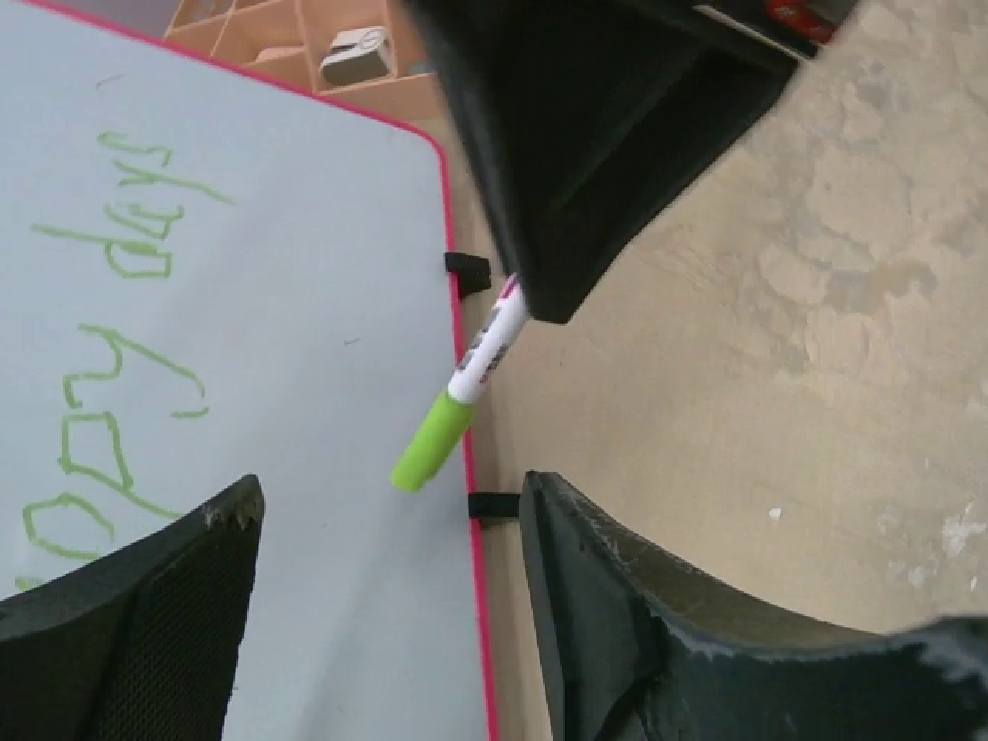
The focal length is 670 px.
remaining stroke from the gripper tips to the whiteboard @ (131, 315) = 6.0 inches
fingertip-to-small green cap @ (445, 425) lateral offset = 0.4 inches to the right
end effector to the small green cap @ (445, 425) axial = 1.8 inches
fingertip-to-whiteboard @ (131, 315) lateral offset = 5.5 inches to the left
